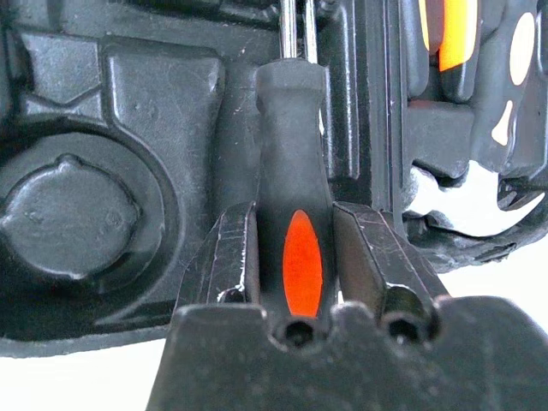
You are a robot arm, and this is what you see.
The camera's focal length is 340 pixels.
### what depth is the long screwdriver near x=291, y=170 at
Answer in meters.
Roughly 0.088 meters.

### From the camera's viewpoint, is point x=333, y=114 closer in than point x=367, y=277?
no

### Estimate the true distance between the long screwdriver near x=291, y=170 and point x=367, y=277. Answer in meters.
Around 0.034 meters.

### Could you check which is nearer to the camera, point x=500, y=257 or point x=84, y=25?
Point x=84, y=25 is nearer the lens.

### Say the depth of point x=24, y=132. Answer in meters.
Somewhere near 0.079 meters.

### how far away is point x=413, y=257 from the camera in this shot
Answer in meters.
Its depth is about 0.067 meters.

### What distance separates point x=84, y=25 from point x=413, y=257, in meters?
Around 0.096 meters, point to point.

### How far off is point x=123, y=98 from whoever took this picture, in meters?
Roughly 0.087 meters.

